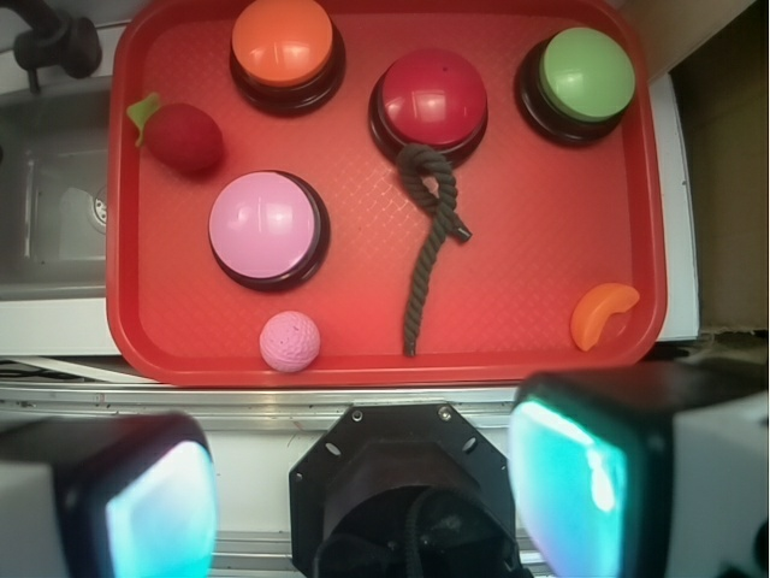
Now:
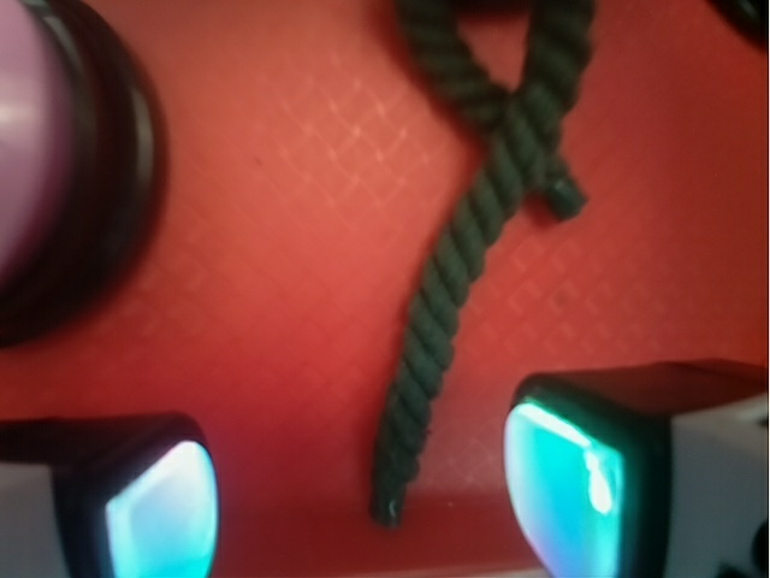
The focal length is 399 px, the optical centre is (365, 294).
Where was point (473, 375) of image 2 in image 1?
[438, 300]
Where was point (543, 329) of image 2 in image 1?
[464, 282]
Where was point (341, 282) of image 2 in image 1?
[388, 267]
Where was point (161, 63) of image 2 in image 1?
[327, 198]
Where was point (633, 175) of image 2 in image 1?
[496, 223]
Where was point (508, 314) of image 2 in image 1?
[450, 277]
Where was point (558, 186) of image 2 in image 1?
[459, 230]
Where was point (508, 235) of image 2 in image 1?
[447, 248]
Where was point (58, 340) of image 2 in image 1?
[293, 290]
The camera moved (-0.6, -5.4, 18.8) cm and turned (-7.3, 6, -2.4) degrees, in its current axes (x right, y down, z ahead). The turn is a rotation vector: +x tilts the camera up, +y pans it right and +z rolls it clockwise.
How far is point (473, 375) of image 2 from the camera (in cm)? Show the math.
In image 1: (438, 300)
Lens distortion: small
With the camera's turn undone = (438, 300) rotated by (7.3, -6, 2.4) degrees = (396, 251)
Parallax in y = 251 - 375 = -124 px
Pixels from centre = 251 - 294 = -43 px
Depth = (focal length · move down - pixels from centre · move ahead) / parallax = (399 · (-5.4) - (-43) · 18.8) / (-124) = (-2154.6 - (-808.4)) / (-124) = -1346.2 / (-124) = 10.9 cm
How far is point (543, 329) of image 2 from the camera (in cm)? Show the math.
In image 1: (464, 282)
Lens distortion: small
With the camera's turn undone = (464, 282) rotated by (7.3, -6, 2.4) degrees = (423, 235)
Parallax in x = 423 - 543 = -120 px
Pixels from centre = 423 - 365 = 58 px
Depth = (focal length · move right - pixels from centre · move ahead) / parallax = (399 · (-0.6) - 58 · 18.8) / (-120) = (-239.4 - 1090.4) / (-120) = -1329.8 / (-120) = 11.1 cm
